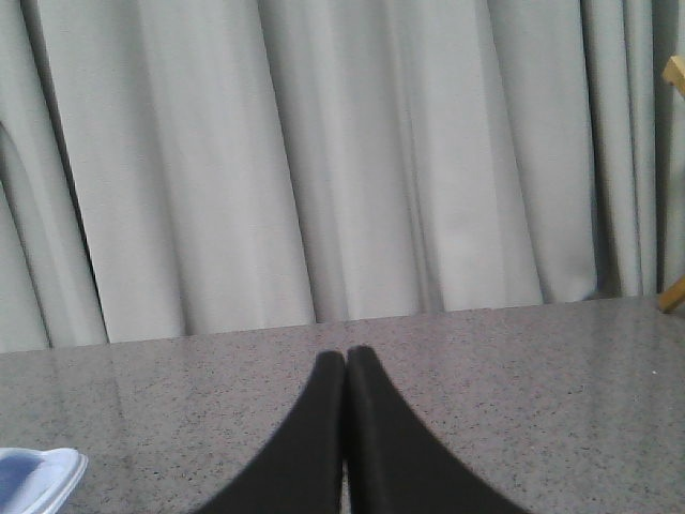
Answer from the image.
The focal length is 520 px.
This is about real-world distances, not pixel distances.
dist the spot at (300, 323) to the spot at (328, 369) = 59 cm.
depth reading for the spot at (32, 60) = 62 cm.
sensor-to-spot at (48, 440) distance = 47 cm.
